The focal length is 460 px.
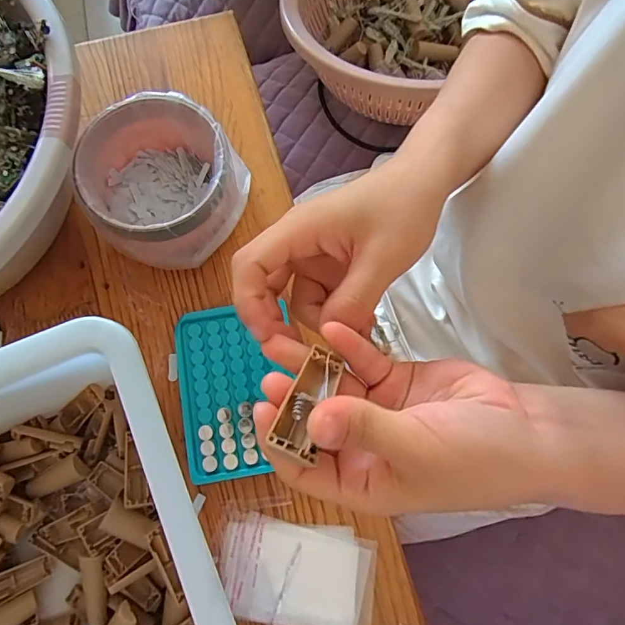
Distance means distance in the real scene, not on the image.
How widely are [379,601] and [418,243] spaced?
281 millimetres

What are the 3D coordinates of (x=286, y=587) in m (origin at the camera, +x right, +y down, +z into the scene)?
(-0.022, 0.200, 0.356)

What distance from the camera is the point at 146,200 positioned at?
0.397 meters

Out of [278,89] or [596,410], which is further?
[278,89]

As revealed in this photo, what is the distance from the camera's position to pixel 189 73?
0.440 m

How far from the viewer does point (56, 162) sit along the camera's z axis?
0.917ft

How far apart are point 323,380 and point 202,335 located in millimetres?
201

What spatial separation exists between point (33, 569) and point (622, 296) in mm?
410

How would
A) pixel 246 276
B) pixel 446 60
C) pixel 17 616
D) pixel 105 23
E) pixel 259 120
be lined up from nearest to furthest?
pixel 246 276 → pixel 17 616 → pixel 259 120 → pixel 446 60 → pixel 105 23

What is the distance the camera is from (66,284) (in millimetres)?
381

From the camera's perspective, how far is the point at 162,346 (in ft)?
1.257

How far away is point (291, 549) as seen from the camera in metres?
0.362

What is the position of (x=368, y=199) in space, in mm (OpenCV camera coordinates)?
(25, -54, 218)

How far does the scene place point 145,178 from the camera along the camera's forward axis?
400mm

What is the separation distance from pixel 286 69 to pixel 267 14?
3.46 inches

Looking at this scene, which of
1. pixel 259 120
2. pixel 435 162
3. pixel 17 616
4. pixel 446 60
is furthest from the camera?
pixel 446 60

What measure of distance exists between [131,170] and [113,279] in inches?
4.00

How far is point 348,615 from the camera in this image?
14.00 inches

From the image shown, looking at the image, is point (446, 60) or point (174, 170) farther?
point (446, 60)

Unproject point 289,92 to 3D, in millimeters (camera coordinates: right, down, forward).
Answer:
(-30, -276, 555)

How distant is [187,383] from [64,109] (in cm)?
22.1

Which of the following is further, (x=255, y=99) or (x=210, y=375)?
(x=255, y=99)

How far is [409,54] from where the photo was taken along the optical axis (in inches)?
20.90
